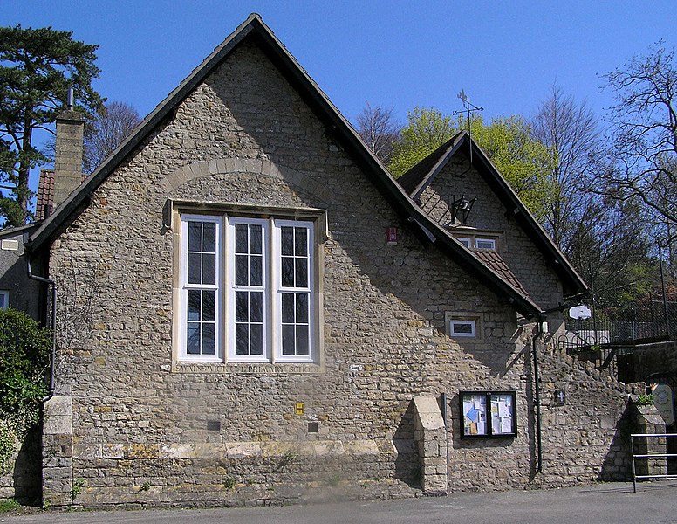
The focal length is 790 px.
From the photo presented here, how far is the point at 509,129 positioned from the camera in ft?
132

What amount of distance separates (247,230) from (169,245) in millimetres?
1505

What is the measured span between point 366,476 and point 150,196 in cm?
657

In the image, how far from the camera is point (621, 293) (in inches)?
1641

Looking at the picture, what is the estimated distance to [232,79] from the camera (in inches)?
610

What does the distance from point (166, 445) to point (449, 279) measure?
6.40m

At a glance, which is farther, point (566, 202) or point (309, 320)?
point (566, 202)

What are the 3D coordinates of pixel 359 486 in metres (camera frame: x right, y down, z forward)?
(0.40, 4.15, 14.61)

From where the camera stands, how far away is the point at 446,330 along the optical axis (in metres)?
15.9

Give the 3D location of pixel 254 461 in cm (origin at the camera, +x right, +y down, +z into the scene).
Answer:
(-151, 358, 1419)

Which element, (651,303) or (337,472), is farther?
(651,303)

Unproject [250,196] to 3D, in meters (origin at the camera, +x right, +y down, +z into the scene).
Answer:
(-1.68, -1.26, 15.17)

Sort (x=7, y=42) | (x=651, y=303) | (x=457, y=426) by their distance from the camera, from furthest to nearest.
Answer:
(x=7, y=42) → (x=651, y=303) → (x=457, y=426)

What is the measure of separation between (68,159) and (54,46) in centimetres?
2147

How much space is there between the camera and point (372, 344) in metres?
15.4

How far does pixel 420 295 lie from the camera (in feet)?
52.1

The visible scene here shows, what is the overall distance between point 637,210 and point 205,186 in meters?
23.0

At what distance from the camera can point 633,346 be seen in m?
21.9

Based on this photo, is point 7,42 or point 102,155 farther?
point 102,155

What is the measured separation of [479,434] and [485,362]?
1432 mm

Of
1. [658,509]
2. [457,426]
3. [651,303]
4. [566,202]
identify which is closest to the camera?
[658,509]

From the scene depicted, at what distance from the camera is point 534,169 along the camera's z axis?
1529 inches

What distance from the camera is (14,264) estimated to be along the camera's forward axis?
17.6 m
